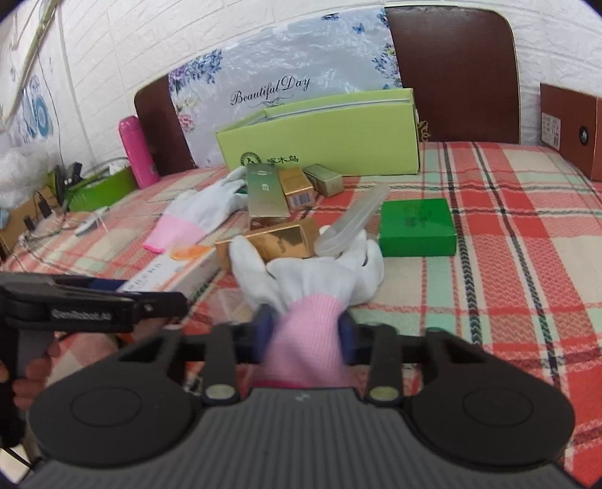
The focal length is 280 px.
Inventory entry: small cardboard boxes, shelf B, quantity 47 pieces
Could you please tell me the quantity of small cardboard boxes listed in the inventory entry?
47 pieces
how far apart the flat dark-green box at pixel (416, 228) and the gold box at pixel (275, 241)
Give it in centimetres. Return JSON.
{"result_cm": 10.7}
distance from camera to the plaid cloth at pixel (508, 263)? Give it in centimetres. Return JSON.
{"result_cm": 16.7}
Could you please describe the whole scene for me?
A table with a plaid cloth holds several small boxes, a long light-green box and white-and-pink gloves. Behind it are dark brown chair backs, a floral plastic sheet or bag, and a white brick-patterned wall. A black gripper is in the foreground, and a hand holds another dark device at the left.
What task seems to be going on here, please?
The gripper seems to be picking up or handling a white-and-pink glove.
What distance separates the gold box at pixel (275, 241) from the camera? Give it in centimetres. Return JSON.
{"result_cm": 19.3}
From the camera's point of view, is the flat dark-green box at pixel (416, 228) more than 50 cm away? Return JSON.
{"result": false}
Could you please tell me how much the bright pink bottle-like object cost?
I can't tell from the photo.
